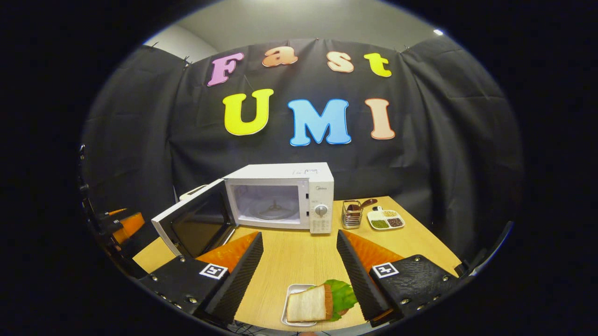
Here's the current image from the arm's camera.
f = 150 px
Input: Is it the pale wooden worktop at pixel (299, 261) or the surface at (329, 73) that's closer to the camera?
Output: The pale wooden worktop at pixel (299, 261).
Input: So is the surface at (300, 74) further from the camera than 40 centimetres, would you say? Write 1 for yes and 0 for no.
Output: 1
